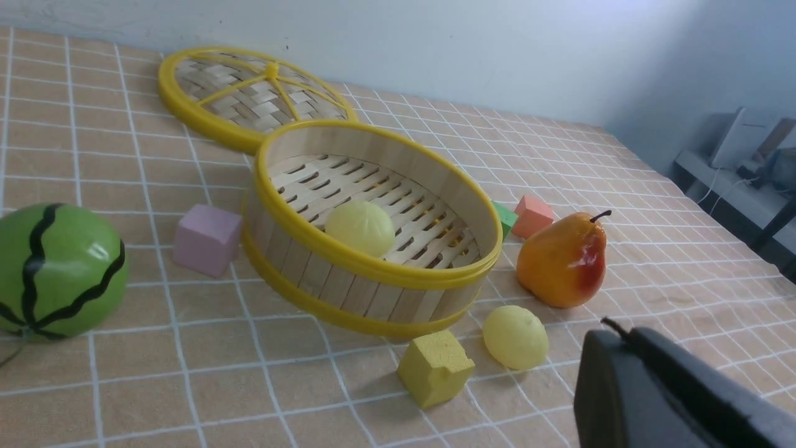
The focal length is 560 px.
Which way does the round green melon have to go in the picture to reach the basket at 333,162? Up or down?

Up.

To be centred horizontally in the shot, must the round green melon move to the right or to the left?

Right.

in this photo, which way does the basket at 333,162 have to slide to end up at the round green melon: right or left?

Left.

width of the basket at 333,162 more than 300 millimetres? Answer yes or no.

No.

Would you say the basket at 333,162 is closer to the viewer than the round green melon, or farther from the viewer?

Farther.

